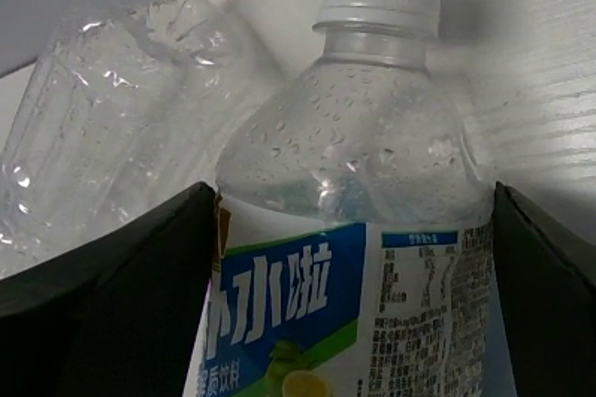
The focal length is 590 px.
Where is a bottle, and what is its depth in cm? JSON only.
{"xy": [339, 373], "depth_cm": 11.9}
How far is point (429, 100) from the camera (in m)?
0.138
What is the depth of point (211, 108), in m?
0.232
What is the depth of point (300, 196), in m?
0.122
